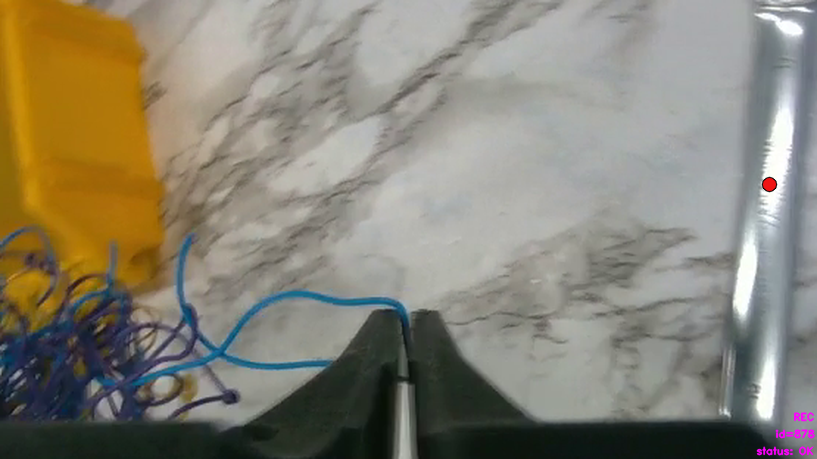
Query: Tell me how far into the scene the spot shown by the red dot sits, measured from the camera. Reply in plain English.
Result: It's roughly 19.4cm from the lens.
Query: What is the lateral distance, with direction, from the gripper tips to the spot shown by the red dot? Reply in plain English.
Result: Roughly 12.1cm right.
